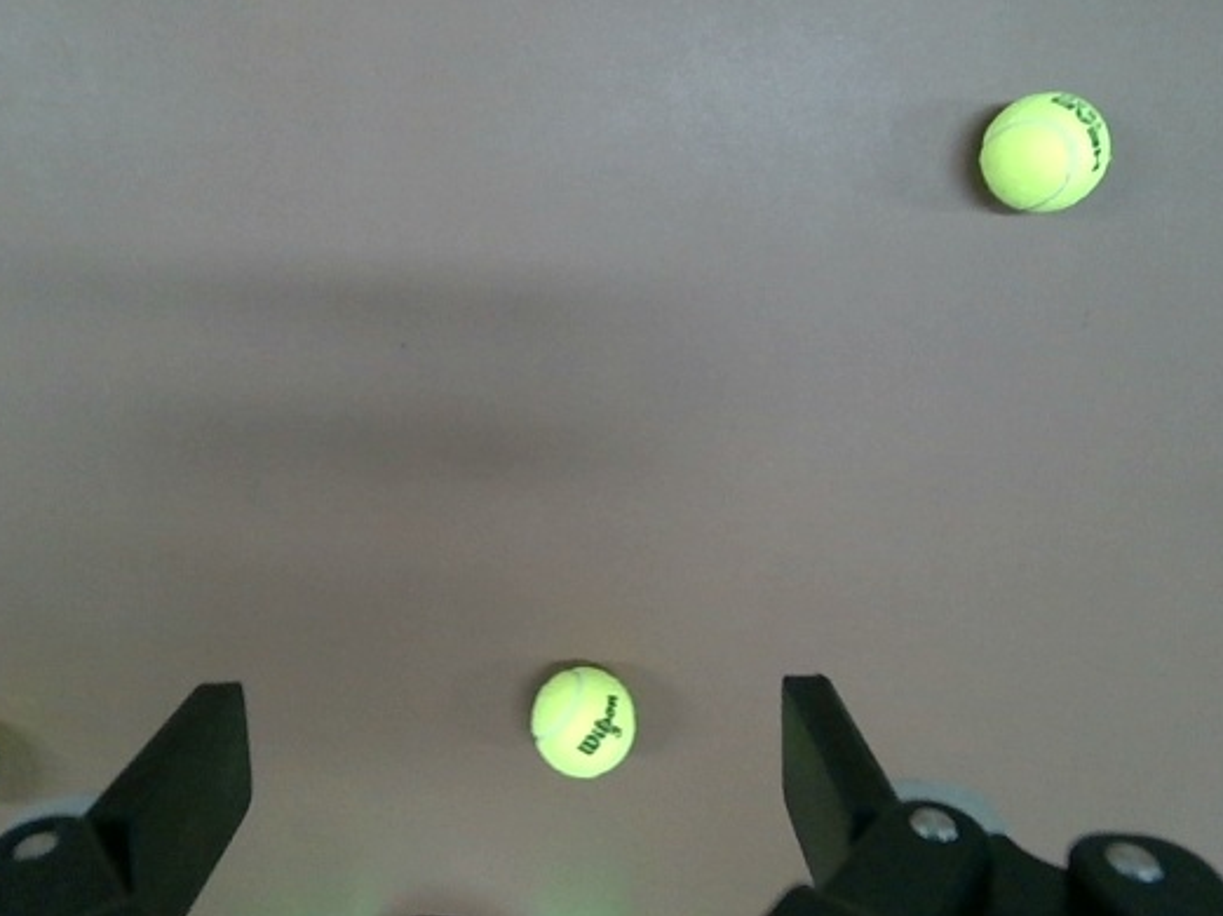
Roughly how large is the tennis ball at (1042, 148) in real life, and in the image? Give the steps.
Physical size ≈ 6.5 cm
Opposite edges: (1004, 110), (1087, 194)
Apparent size = √((1087 - 1004)² + (194 - 110)²) = 118 px
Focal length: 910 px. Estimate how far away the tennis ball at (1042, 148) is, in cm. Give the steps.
Depth = focal length · physical size / apparent size = 910 · 6.5 / 118 = 50.1 cm
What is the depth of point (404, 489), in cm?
61.4
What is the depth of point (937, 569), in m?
0.609
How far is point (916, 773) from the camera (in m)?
0.641
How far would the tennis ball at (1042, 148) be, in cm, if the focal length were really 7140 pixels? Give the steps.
Depth = focal length · physical size / apparent size = 7140 · 6.5 / 118 = 393.3 cm
